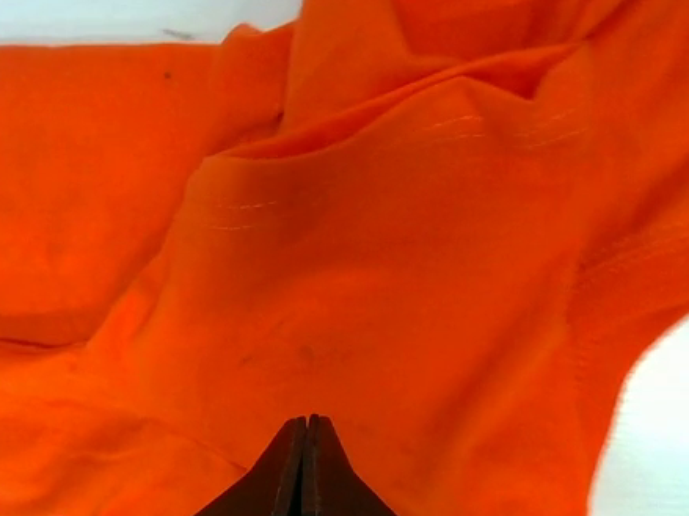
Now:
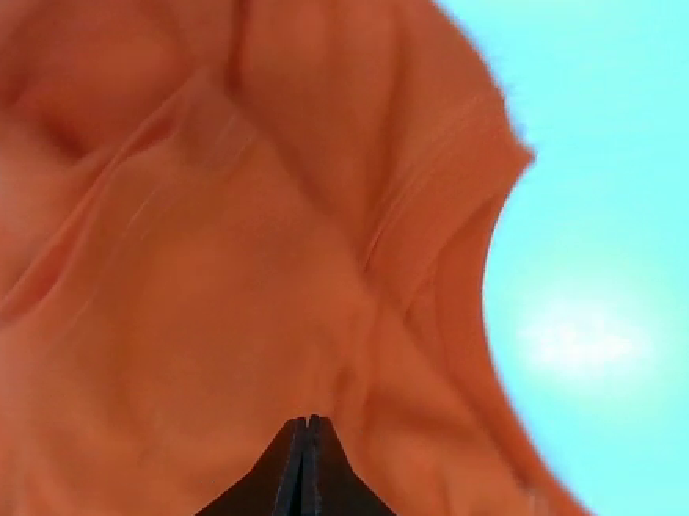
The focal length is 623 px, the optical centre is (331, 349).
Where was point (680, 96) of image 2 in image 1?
out of view
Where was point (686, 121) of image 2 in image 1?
out of view
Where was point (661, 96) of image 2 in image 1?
out of view
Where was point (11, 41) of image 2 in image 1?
out of view
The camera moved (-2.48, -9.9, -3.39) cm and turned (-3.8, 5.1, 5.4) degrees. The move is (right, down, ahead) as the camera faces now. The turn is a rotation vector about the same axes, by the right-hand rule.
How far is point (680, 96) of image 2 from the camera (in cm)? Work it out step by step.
Same point in image 1: out of view, so can't triangulate
Depth by eye: about 17.1 cm
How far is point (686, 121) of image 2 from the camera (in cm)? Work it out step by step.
Same point in image 1: out of view, so can't triangulate
Depth by eye: about 17.3 cm
